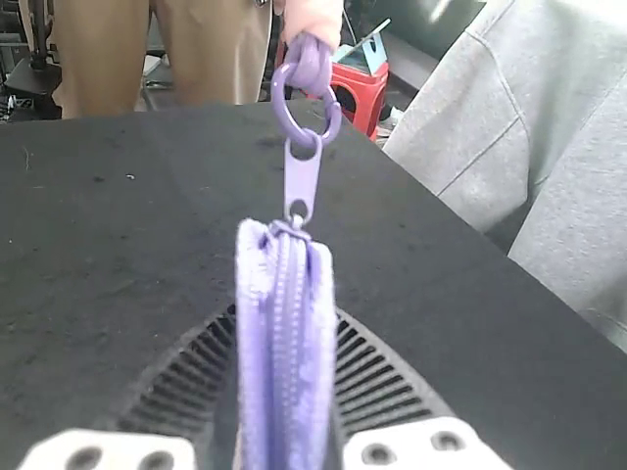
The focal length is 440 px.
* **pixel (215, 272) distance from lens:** 404 millimetres
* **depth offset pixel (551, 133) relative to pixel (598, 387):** 195 millimetres
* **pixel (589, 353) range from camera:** 415 millimetres
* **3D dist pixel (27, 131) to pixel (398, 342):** 466 millimetres
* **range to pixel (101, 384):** 311 millimetres
